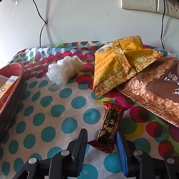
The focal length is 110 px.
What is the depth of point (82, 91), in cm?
18.2
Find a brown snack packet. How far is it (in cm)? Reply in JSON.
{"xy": [163, 89], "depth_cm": 11.6}
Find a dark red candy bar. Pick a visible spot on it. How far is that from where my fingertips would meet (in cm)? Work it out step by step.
Where the fingertips would meet: at (102, 134), depth ≈ 12.9 cm
Dark red candy bar: at (110, 123), depth ≈ 12.2 cm
Forward = object depth - fingertip depth = 12.2 - 12.9 = -0.7 cm
Right of the fingertips ≈ 1.0 cm
Down from the fingertips ≈ -1.5 cm
Straight-line distance = √(forward² + right² + down²) = √((-0.7)² + 1.0² + (-1.5)²) = 1.9 cm
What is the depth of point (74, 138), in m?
0.13
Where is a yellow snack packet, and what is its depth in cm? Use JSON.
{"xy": [115, 63], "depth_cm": 14.8}
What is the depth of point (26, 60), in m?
0.31
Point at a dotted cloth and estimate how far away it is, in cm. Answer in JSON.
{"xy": [58, 118], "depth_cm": 15.2}
